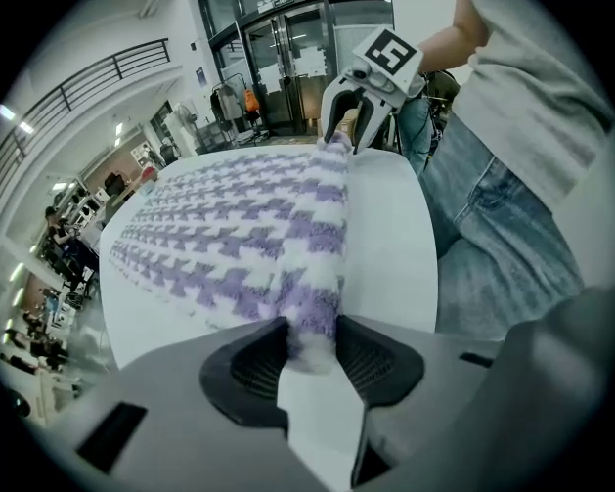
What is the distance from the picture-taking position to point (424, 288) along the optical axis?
11.5 cm

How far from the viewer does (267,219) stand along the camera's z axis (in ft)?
0.588

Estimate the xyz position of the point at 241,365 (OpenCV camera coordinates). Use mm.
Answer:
(-31, 57, 55)

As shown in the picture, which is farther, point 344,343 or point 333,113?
point 333,113

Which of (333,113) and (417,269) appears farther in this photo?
(333,113)

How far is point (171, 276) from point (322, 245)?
0.623 feet

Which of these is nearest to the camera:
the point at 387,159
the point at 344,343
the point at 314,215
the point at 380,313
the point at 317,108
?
the point at 344,343

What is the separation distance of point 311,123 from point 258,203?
10.630ft

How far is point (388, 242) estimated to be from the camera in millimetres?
148

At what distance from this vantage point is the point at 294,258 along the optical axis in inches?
4.99

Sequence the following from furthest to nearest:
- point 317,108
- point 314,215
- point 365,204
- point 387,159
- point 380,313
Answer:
point 317,108 > point 387,159 > point 365,204 > point 314,215 > point 380,313

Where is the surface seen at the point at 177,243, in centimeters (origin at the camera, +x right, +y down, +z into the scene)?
(-19.4, -0.4, 17.8)

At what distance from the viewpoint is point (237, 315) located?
12.8cm

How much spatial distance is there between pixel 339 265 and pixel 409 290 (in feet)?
0.229

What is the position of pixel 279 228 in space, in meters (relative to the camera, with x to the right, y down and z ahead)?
(-0.033, -0.020, 0.168)

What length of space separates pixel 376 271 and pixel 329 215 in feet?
0.230

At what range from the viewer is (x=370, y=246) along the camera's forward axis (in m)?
0.148

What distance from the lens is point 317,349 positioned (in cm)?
9.6

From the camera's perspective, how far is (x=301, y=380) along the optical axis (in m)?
0.088

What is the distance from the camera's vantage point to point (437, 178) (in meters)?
0.189

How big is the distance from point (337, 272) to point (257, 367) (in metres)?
0.089

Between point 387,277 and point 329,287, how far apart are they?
0.193 feet

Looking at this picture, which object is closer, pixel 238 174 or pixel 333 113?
pixel 333 113
